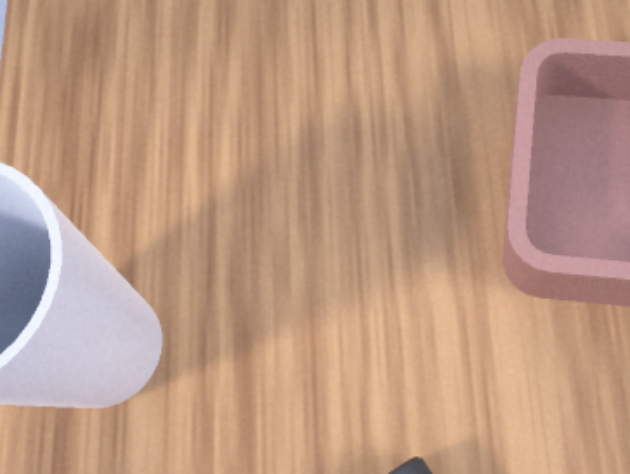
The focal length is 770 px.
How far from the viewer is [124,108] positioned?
1.175ft

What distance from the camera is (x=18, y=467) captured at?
311 millimetres

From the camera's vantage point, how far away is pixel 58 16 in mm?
381

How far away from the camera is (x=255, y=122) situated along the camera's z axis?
344 millimetres

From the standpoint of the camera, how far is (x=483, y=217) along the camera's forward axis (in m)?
0.312

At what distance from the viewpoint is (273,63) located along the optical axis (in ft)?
1.158

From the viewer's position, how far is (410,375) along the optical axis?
296mm

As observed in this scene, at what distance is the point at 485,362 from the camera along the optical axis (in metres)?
0.292

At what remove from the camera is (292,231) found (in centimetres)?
32.4
